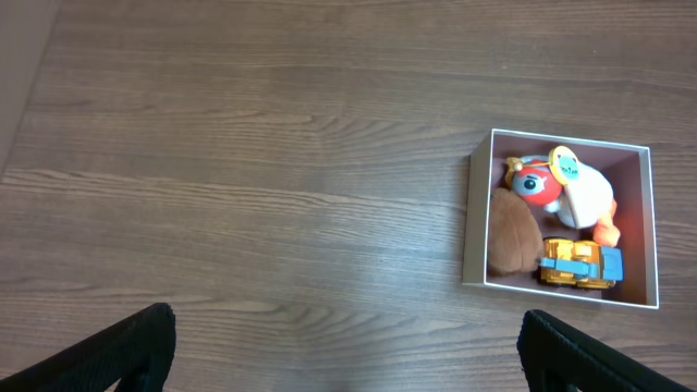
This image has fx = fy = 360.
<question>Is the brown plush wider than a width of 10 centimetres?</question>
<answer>No</answer>
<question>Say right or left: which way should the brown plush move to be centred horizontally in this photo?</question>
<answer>Left</answer>
